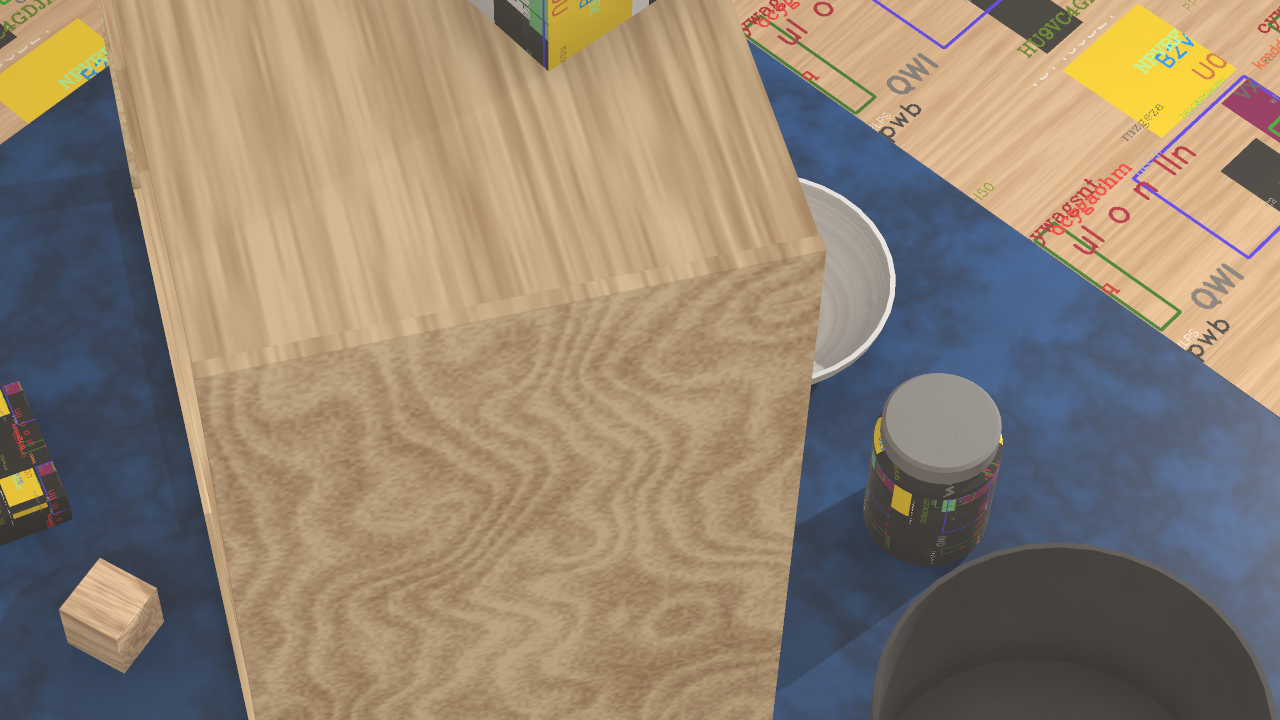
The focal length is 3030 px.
Guess how far the surface at (411,386) is from the lens. Report lengths in metres. Round it. Number only.
Answer:
1.1
Guess how far the cube at pixel (111,615) is from the lens. Report lengths in metres. Round it. Number only.
Answer:
1.6
Guess how far the surface at (831,259) is from the lens. Report lengths in metres. Round it. Number only.
Answer:
1.8
Guess how far the surface at (901,134) is from the lens. Report lengths in metres. Round it. Number only.
Answer:
2.8
